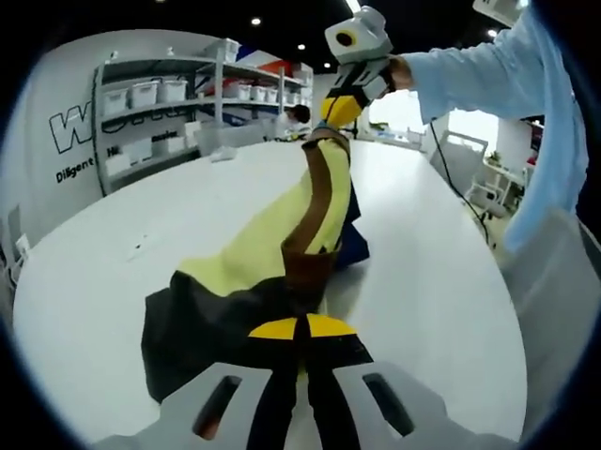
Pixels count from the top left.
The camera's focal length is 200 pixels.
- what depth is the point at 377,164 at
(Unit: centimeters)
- 77.9cm
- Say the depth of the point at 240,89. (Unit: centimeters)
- 226.7cm
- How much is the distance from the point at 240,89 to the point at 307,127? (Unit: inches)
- 62.9in
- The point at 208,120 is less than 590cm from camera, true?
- yep
